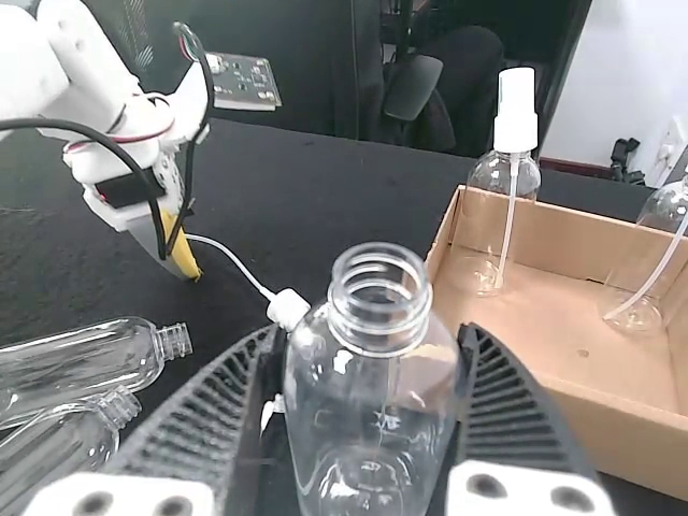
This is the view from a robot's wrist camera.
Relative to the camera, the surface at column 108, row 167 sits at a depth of 25.9 centimeters.
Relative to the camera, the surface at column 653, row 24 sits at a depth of 128.9 centimeters.
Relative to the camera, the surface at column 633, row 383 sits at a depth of 28.9 centimeters.
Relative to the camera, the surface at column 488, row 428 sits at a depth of 8.8 centimeters.
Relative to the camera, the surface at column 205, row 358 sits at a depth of 29.9 centimeters.
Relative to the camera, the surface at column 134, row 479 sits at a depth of 7.5 centimeters.
